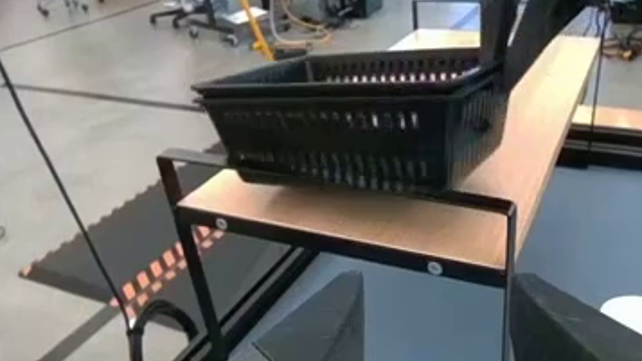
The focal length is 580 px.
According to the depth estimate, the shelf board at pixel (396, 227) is 300 millimetres from the camera.
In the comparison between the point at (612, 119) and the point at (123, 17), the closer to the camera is the point at (612, 119).
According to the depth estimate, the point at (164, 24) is 5434 millimetres from the camera.
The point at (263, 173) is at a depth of 320 millimetres.
